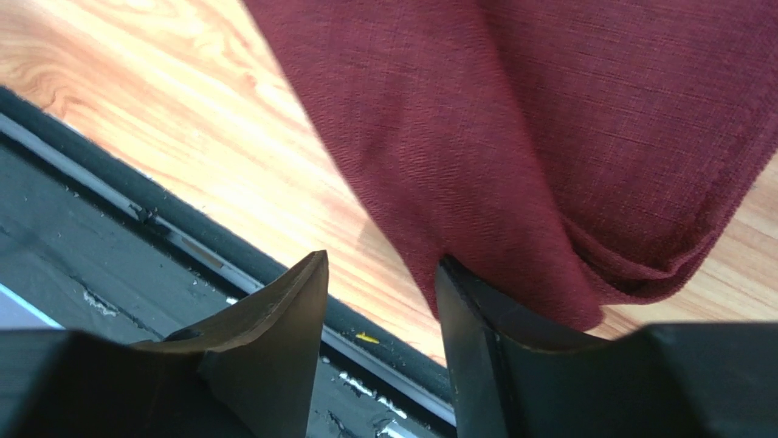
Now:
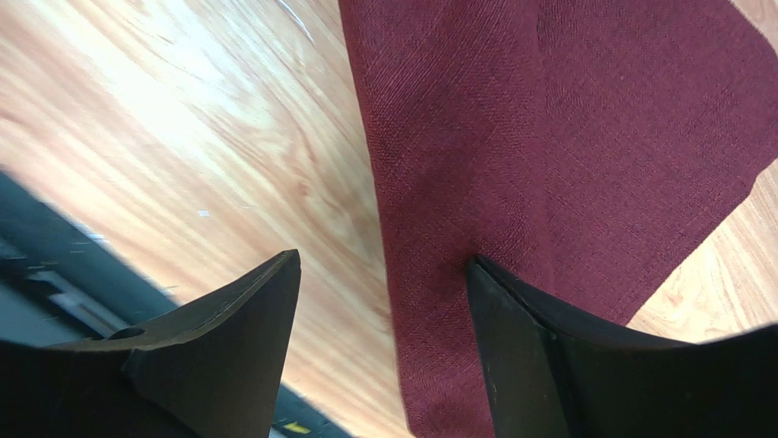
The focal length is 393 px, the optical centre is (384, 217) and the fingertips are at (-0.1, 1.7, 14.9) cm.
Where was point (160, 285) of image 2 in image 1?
[197, 208]
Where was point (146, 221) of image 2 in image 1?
[167, 153]
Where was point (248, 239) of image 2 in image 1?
[233, 146]
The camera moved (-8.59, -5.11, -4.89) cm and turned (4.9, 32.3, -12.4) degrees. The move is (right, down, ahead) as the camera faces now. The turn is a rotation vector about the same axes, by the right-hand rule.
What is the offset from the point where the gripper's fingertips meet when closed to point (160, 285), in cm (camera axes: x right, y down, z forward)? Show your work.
Match in image 1: (197, 208)
Lens distortion: small
Corrected for the turn = (197, 208) rotated by (-4.9, -32.3, 12.4) degrees = (-225, 145)
Parallax in x = -225 − 160 = -385 px
Pixels from centre = -225 − 384 = -609 px
Depth = (focal length × move right − pixels from centre × move ahead) / parallax = (393 × (-8.59) − (-609) × (-4.89)) / (-385) = (-3375.87 − 2978.01) / (-385) = -6353.88 / (-385) = 16.5 cm
Right of the camera = (x − centre x) × depth / focal length = (160 − 384) × 16.5 / 393 = -9.4 cm
Down from the camera = (y − centre y) × depth / focal length = (285 − 217) × 16.5 / 393 = 2.9 cm
From the fingertips = (right, down, depth) − fingertips = (-9.4, 2.9, 16.5) − (-0.1, 1.7, 14.9) = (-9.3, 1.2, 1.6) cm
Would closing now pinch that exact spot? no
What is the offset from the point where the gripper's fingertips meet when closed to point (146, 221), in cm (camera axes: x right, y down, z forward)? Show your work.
Match in image 1: (167, 153)
Lens distortion: small
Corrected for the turn = (167, 153) rotated by (-4.9, -32.3, 12.4) degrees = (-272, 38)
Parallax in x = -272 − 146 = -418 px
Pixels from centre = -272 − 384 = -656 px
Depth = (focal length × move right − pixels from centre × move ahead) / parallax = (393 × (-8.59) − (-656) × (-4.89)) / (-418) = (-3375.87 − 3207.84) / (-418) = -6583.71 / (-418) = 15.8 cm
Right of the camera = (x − centre x) × depth / focal length = (146 − 384) × 15.8 / 393 = -9.6 cm
Down from the camera = (y − centre y) × depth / focal length = (221 − 217) × 15.8 / 393 = 0.2 cm
From the fingertips = (right, down, depth) − fingertips = (-9.6, 0.2, 15.8) − (-0.1, 1.7, 14.9) = (-9.5, -1.5, 0.9) cm
Would closing now pinch that exact spot? no
